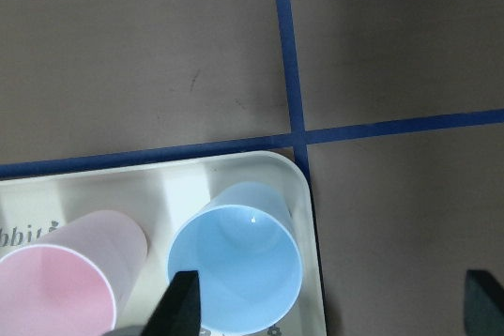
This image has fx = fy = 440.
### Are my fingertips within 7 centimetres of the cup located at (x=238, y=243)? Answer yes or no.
no

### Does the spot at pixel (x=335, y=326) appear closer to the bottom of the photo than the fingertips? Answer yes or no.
Yes.

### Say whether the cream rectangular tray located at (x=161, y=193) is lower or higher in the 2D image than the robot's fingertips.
The cream rectangular tray located at (x=161, y=193) is higher in the 2D image.

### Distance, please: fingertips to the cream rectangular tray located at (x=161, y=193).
My estimate: 198 millimetres.

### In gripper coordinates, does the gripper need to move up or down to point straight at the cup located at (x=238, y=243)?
Go down.

